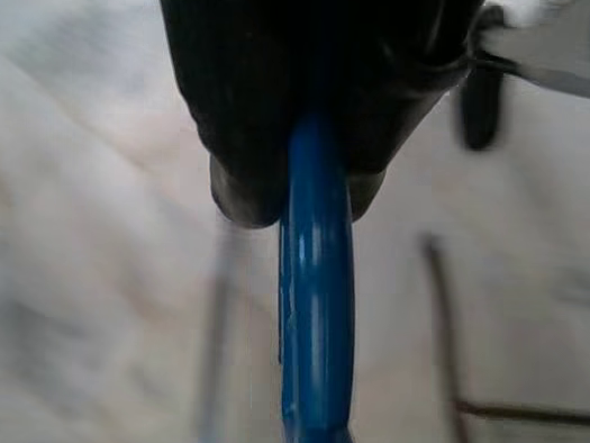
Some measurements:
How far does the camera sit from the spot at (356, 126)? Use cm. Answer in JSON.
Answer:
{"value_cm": 7.0}
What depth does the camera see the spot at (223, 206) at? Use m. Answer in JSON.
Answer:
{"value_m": 0.091}
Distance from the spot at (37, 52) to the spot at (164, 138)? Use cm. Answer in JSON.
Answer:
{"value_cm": 20.0}
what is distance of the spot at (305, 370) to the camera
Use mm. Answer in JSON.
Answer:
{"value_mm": 63}
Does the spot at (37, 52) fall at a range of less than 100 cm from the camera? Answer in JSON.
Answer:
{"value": true}
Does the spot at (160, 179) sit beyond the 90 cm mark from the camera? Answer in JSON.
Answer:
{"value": false}
